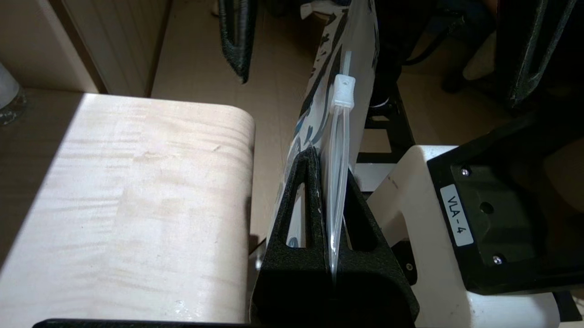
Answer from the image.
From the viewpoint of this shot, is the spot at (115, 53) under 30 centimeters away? No
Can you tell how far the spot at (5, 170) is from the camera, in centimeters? 30 centimeters from the camera.
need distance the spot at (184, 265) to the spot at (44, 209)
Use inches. Roughly 6 inches.
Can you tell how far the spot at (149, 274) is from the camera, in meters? The depth is 0.27 meters.
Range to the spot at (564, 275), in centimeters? 14 centimeters, roughly.
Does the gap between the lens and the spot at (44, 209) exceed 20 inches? No
